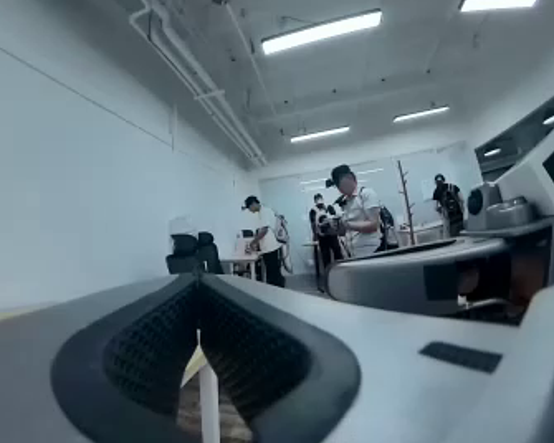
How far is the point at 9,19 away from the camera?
586 mm

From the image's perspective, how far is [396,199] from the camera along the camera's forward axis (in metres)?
5.71

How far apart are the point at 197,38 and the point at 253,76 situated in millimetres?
1969

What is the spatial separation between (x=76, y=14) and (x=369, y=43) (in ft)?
13.99

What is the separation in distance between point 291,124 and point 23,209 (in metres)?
5.73

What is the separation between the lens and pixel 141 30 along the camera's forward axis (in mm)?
1465

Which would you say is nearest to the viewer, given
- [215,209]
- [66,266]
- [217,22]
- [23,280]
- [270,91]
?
[23,280]

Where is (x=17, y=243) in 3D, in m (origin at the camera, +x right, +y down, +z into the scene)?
(-1.303, 0.214, 0.893)

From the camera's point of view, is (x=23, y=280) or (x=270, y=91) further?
(x=270, y=91)

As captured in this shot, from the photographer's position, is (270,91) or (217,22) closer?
(217,22)

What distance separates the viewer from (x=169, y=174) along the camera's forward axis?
8.428 ft

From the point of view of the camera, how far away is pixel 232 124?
144.23 inches

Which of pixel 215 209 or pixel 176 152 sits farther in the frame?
pixel 215 209

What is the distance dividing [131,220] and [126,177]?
0.37 metres

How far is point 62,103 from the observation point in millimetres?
1116

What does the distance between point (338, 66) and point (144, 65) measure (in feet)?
11.73

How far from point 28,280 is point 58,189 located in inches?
22.86

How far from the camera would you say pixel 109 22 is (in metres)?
1.49

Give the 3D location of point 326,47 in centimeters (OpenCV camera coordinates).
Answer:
(96.8, -271.7, 355.5)

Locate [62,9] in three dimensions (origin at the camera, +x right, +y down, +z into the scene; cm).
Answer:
(-150.4, -152.5, 94.8)

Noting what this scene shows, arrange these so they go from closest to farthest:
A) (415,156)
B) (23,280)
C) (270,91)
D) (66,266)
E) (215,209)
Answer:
1. (23,280)
2. (66,266)
3. (215,209)
4. (270,91)
5. (415,156)

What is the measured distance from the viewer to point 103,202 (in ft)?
5.11

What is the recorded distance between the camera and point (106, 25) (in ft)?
4.76
